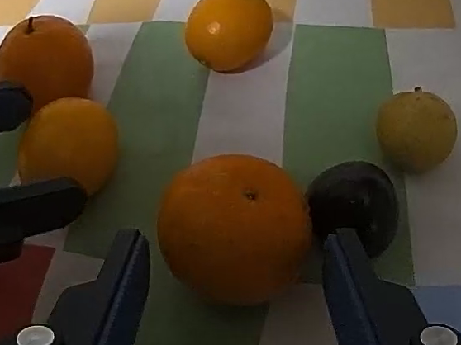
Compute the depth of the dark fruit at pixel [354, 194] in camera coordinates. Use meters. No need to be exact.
Depth: 0.13 m.
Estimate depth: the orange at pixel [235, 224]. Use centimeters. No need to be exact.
Maybe 11 cm.
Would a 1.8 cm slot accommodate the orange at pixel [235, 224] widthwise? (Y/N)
N
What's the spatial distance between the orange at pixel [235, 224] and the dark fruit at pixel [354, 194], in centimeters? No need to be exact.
Around 4 cm, point to point.
